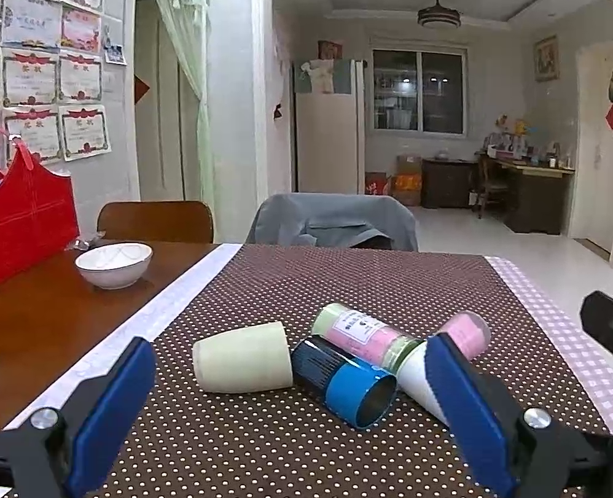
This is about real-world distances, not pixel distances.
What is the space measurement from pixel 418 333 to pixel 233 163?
7.137ft

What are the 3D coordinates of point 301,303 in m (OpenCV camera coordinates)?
(-0.009, 0.093, 0.650)

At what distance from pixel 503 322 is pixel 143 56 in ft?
8.305

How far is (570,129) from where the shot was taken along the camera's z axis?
10.758 feet

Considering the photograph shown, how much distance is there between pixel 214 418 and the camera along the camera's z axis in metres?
0.370

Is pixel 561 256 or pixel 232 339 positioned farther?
pixel 561 256

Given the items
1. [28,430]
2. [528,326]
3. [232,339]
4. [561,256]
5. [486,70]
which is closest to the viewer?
[28,430]

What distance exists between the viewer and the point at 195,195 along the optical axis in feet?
8.253

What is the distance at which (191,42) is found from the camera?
78.88 inches

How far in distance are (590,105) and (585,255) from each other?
1595 millimetres

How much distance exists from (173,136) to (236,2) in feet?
3.438

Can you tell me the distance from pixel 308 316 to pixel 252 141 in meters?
2.055

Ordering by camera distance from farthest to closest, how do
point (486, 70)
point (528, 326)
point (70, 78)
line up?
point (486, 70), point (70, 78), point (528, 326)

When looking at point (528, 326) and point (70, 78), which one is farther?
point (70, 78)

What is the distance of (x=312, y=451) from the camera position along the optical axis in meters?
0.328

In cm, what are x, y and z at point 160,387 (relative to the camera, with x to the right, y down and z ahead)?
(-17.6, 16.9, 41.4)

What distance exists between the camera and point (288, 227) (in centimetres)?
116.3

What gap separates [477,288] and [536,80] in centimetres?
475.4

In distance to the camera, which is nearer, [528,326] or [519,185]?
[528,326]

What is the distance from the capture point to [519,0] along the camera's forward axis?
3.054 meters

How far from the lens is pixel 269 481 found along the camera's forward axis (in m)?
0.291

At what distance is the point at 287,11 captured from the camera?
3.397 m

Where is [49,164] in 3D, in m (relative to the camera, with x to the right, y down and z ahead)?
(-0.878, -0.285, 1.058)
